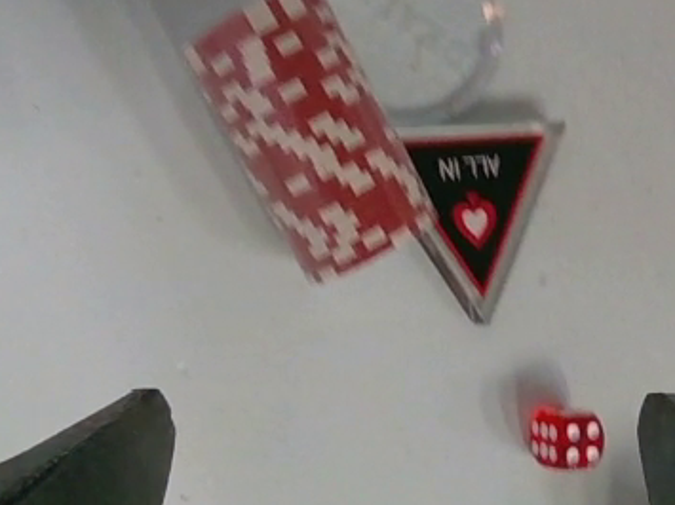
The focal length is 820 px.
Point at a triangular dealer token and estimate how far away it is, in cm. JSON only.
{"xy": [480, 160], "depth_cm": 25.2}
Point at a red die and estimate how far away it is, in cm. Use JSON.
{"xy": [563, 430], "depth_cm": 25.7}
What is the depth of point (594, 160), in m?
0.277
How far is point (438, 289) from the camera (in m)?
0.255
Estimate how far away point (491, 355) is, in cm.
26.3
